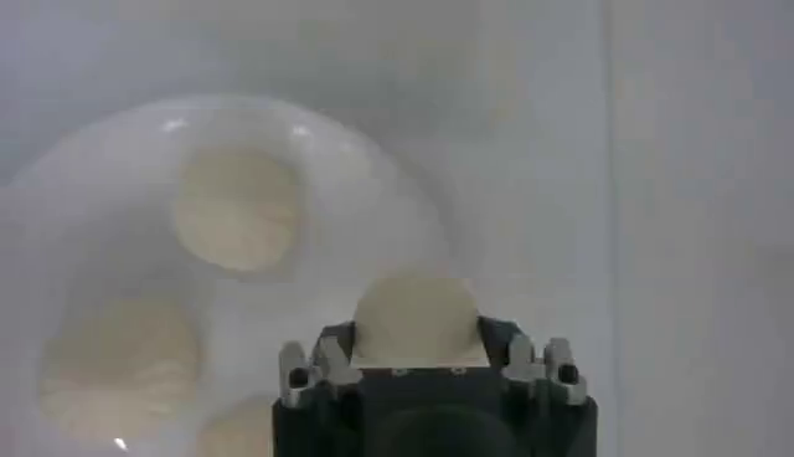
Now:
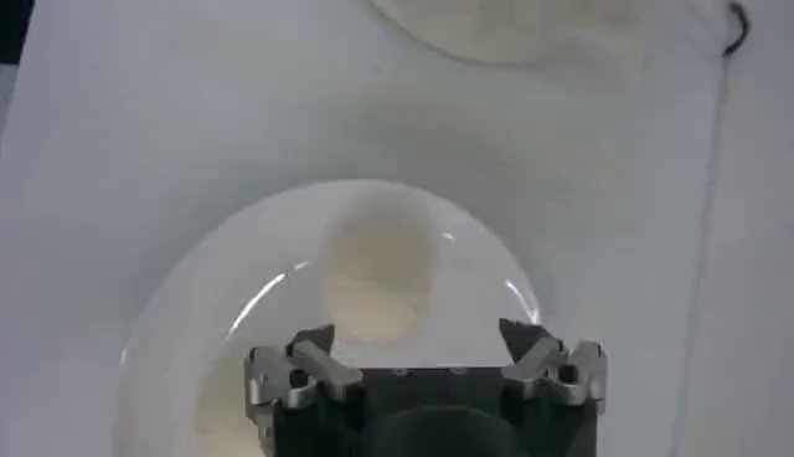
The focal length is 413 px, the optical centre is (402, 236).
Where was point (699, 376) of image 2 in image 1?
[631, 251]
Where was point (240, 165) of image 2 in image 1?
[39, 89]
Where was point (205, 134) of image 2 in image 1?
out of view
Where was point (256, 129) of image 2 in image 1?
[51, 44]
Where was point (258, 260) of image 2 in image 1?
[86, 193]
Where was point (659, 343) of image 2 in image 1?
[583, 222]
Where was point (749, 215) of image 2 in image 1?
[660, 74]
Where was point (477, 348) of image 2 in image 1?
[374, 255]
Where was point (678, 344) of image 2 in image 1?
[603, 221]
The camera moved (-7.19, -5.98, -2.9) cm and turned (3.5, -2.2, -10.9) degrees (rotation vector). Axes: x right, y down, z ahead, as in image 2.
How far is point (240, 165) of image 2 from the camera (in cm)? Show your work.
Same point in image 1: (39, 89)
Lens distortion: small
Corrected for the turn = (39, 89) rotated by (-3.5, 2.2, 10.9) degrees = (104, 60)
Shift in x = 104 − 240 = -136 px
Pixels from centre = 104 − 402 = -298 px
Depth = (focal length × move right − pixels from centre × move ahead) / shift = (413 × (-7.19) − (-298) × (-2.9)) / (-136) = (-2969.47 − 864.2) / (-136) = -3833.67 / (-136) = 28.2 cm
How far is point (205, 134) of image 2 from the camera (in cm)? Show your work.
Same point in image 1: out of view, so can't triangulate
Depth ≈ 27.2 cm
